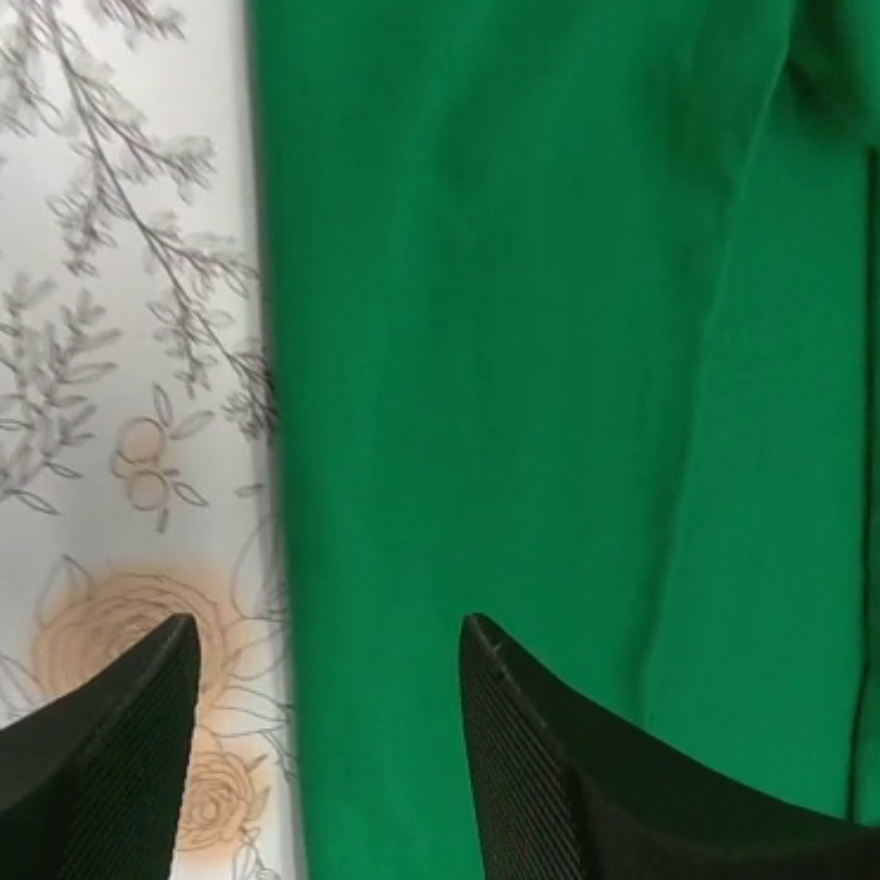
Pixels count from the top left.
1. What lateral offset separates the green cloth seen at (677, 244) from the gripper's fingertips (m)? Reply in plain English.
Roughly 0.078 m right.
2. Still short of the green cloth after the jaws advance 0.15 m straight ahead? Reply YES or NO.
NO
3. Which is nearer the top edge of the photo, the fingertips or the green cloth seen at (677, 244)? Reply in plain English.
The green cloth seen at (677, 244) is nearer the top of the photo than the fingertips.
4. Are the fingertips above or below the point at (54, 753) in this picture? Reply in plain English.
In the picture, the fingertips are above the point at (54, 753).
